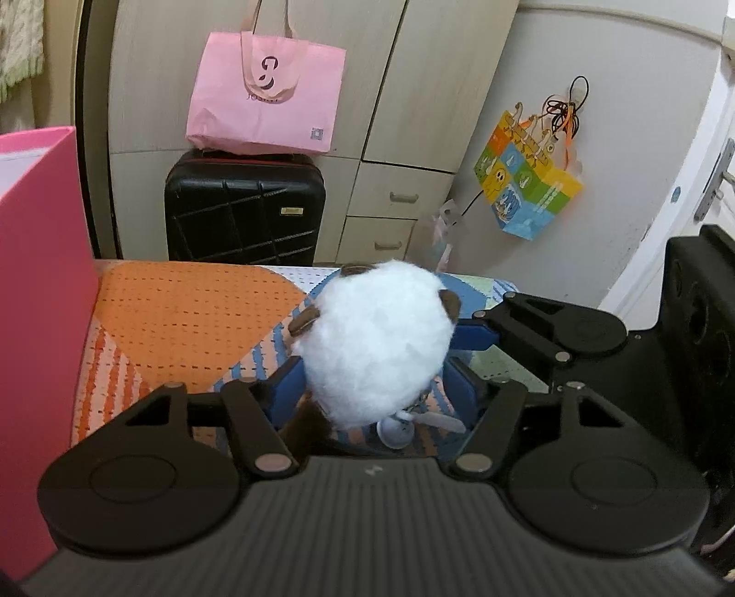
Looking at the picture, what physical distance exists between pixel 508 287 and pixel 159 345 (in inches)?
12.19

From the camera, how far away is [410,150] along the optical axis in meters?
0.964

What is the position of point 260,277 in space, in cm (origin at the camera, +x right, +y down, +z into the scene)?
(-7.9, -0.4, 23.6)

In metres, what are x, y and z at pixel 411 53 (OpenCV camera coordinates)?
(0.108, -0.607, 0.754)

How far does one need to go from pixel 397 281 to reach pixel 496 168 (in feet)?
2.451

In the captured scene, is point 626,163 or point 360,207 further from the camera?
point 360,207

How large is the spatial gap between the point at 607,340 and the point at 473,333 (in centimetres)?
7.6

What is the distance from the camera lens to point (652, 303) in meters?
0.651

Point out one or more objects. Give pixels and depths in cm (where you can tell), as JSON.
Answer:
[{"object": "patchwork cloth", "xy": [183, 312], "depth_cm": 19.1}, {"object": "round white plush toy", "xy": [377, 340], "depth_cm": 13.9}, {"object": "black suitcase", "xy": [243, 211], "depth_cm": 66.2}, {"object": "colourful bag", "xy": [528, 183], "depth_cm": 66.4}, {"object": "pink tote bag", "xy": [266, 101], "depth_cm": 61.9}, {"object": "pink box", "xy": [36, 275]}]

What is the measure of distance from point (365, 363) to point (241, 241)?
0.639 meters

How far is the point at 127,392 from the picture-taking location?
5.41 inches

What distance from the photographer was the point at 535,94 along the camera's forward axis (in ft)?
2.474

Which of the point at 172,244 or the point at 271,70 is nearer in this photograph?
the point at 271,70

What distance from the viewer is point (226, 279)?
0.224 metres

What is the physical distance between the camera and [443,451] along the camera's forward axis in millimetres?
166

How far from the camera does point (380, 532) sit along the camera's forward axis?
1.62 inches

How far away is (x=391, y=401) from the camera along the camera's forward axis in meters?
0.140

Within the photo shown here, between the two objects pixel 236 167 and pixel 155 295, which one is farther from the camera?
pixel 236 167
